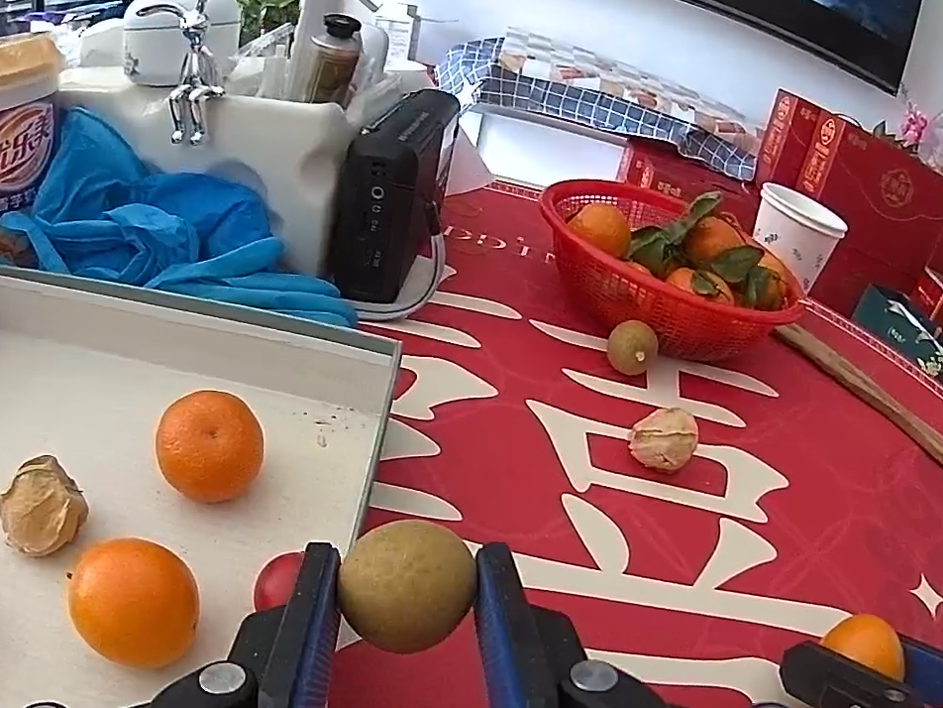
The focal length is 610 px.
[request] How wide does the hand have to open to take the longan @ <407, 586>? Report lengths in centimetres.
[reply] 2.5 centimetres
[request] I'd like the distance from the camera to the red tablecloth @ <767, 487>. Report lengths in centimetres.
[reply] 24.2 centimetres
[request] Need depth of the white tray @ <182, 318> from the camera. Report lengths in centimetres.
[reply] 22.9 centimetres
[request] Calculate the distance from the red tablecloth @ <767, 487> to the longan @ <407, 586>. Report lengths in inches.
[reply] 8.5 inches
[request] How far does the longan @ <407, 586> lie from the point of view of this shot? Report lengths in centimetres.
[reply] 10.5 centimetres
